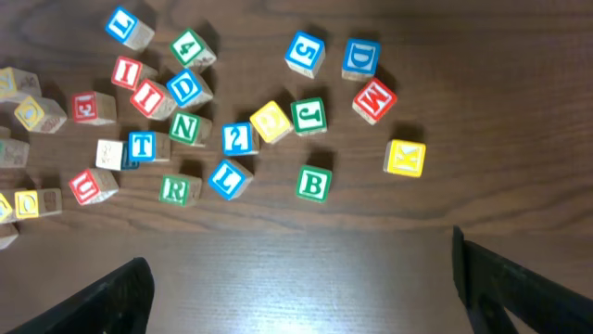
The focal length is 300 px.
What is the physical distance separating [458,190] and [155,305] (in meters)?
0.36

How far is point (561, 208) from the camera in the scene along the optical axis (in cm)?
28.4

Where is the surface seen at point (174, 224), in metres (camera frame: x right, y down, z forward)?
(-0.136, 0.067, 0.342)

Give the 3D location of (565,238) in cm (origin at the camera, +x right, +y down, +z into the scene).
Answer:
(25.9, 7.0, 28.3)

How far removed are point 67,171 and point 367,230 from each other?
361 mm

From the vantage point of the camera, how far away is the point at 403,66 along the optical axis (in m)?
0.30

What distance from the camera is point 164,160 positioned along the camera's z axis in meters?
0.33

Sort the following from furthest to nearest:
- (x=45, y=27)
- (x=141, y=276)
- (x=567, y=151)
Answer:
1. (x=45, y=27)
2. (x=567, y=151)
3. (x=141, y=276)

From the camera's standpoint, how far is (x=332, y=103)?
1.034ft

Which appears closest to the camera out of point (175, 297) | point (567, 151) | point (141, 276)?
point (141, 276)

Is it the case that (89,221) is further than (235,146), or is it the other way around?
(89,221)

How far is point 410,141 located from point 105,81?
0.35 m

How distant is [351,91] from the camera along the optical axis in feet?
1.02

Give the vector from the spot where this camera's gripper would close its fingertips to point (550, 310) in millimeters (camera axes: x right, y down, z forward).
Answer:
(52, -6, -35)

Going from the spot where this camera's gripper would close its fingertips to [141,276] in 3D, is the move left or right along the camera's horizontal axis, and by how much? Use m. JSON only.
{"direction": "left", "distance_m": 0.046}

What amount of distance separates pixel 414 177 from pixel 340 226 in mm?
90

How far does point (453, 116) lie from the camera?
0.976 ft

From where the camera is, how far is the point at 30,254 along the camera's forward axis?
0.37m

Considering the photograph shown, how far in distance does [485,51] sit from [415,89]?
7.5 cm

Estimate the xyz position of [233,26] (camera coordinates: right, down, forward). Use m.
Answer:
(-0.066, -0.153, 0.330)

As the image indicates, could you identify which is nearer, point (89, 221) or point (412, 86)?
point (412, 86)

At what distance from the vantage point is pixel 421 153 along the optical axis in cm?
27.3

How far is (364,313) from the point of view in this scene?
312 millimetres

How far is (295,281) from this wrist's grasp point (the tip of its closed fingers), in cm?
24.5

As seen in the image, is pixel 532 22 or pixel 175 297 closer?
pixel 532 22

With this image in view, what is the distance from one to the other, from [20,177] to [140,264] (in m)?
0.41

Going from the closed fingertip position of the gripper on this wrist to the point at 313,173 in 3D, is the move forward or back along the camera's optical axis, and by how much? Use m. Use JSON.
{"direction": "forward", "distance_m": 0.193}
